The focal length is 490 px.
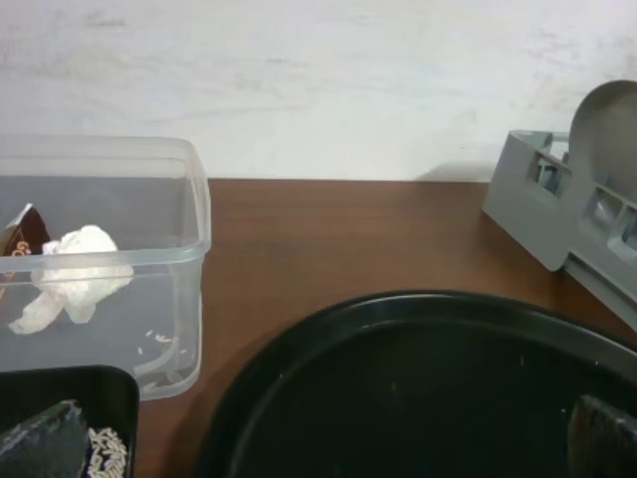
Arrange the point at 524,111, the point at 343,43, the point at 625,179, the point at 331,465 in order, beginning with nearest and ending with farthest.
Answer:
the point at 331,465, the point at 625,179, the point at 343,43, the point at 524,111

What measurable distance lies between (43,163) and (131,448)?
251 mm

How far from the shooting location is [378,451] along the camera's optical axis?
294 millimetres

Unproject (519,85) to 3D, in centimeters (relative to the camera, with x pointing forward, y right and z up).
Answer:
(67.4, 27.7, 21.1)

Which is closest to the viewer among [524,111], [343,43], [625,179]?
[625,179]

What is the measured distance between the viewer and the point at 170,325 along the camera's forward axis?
0.280 m

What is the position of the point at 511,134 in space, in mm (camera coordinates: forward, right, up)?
(596, 236, 128)

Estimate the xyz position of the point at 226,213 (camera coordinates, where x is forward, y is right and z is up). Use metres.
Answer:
(0.553, -0.102, 0.028)

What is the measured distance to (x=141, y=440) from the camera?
0.287 metres

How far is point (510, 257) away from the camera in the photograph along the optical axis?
0.539 metres

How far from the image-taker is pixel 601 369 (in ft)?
1.243

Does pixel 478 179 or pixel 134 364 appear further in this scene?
pixel 478 179

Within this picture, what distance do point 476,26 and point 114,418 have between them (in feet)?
1.948

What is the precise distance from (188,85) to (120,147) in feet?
0.668

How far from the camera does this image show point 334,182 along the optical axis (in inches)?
26.13

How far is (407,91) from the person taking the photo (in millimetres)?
641

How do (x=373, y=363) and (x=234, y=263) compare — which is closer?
(x=373, y=363)

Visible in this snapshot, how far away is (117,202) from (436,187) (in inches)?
17.08

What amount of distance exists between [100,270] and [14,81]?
409 millimetres

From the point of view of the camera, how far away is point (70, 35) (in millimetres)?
525

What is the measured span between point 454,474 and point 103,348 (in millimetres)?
215

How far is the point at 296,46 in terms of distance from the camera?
58.2cm

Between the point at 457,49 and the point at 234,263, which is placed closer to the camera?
the point at 234,263
